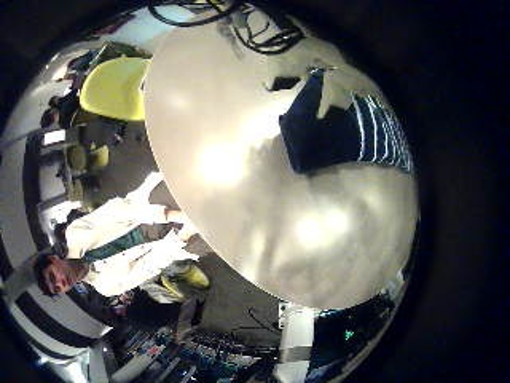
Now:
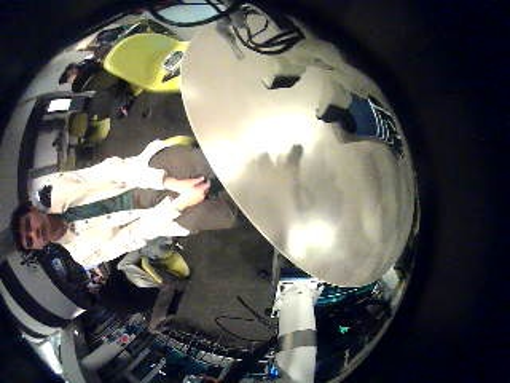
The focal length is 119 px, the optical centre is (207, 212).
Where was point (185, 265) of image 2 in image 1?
[204, 276]
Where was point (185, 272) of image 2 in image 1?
[205, 282]
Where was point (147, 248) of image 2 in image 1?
[165, 268]
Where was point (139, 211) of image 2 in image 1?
[150, 244]
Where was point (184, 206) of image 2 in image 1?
[188, 236]
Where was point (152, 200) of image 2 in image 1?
[159, 232]
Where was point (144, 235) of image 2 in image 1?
[158, 264]
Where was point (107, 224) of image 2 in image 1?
[123, 259]
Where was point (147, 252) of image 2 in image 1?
[166, 271]
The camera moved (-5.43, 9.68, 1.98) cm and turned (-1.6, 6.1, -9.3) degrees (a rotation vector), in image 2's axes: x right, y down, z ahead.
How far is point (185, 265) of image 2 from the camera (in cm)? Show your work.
Same point in image 1: (204, 276)
Lens distortion: small
With the camera's turn undone = (204, 276) rotated by (1.6, -6.1, 9.3) degrees = (181, 270)
Shift in y = 270 - 265 = 5 px, too small to triangulate
Depth by eye ≈ 141.5 cm
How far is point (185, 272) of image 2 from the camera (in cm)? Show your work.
Same point in image 1: (205, 282)
Lens distortion: too large to triangulate
Depth by eye ≈ 141.5 cm
